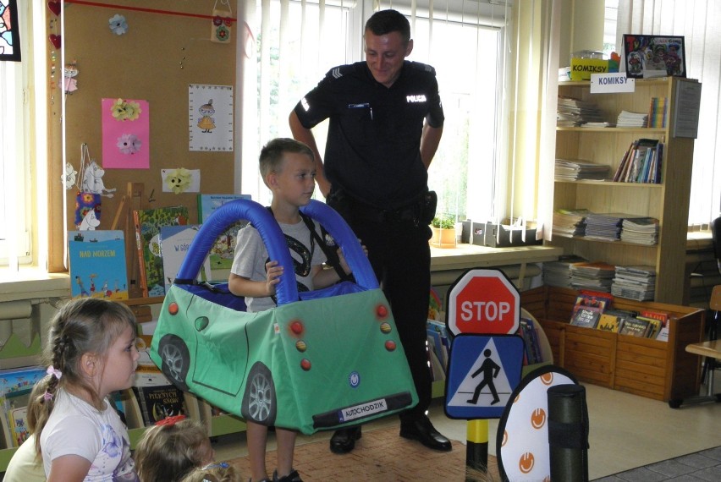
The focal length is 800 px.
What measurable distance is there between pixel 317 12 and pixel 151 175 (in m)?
1.28

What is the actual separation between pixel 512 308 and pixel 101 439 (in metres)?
1.05

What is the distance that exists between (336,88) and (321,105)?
92mm

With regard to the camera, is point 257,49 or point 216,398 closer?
point 216,398

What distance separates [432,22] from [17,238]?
2.51 m

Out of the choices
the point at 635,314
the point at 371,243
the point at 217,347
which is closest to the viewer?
the point at 217,347

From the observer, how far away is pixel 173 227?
3.45m

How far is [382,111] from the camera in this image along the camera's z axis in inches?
126

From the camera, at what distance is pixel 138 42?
138 inches

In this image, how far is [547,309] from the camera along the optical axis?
17.0 feet

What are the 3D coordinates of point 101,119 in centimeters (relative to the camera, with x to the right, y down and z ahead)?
(-112, -53, 346)

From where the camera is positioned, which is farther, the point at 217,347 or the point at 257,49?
the point at 257,49

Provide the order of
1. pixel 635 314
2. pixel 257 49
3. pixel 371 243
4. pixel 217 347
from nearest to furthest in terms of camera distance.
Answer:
1. pixel 217 347
2. pixel 371 243
3. pixel 257 49
4. pixel 635 314

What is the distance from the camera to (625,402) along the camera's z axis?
4.28 m

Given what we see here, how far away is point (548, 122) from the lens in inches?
196

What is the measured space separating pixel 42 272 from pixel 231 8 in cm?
148

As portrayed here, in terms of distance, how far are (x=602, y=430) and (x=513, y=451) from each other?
2420 millimetres

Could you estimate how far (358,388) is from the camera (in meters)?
2.23

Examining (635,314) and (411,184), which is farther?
(635,314)

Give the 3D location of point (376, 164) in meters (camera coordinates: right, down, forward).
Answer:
(0.06, -0.31, 3.17)

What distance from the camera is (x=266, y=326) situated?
2.13 meters

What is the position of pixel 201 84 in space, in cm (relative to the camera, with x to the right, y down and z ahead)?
(-73, -72, 369)

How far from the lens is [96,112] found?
135 inches
